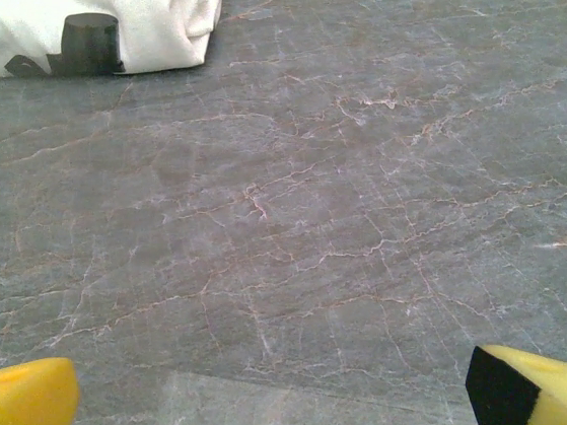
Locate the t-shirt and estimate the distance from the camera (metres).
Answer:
(78, 16), 0.241 metres

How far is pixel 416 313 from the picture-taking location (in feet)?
0.540

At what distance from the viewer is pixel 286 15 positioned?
1.030 feet

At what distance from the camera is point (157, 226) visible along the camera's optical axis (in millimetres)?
192

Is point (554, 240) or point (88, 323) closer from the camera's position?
point (88, 323)

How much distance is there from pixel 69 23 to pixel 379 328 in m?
0.251

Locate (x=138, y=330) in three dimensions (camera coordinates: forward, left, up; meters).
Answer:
(0.160, 0.060, -0.048)

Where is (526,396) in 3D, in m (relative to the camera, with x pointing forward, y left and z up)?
(0.075, -0.045, -0.034)

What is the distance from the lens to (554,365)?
3.16 inches

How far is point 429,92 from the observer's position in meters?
0.253

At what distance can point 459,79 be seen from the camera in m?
0.261

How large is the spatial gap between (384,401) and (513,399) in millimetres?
73

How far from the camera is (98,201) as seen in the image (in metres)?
0.201

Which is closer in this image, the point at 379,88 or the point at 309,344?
the point at 309,344

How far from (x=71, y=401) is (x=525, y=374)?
95mm

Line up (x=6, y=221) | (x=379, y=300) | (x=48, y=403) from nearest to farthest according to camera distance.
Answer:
(x=48, y=403)
(x=379, y=300)
(x=6, y=221)

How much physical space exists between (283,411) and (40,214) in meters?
0.153

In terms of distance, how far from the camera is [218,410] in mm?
142
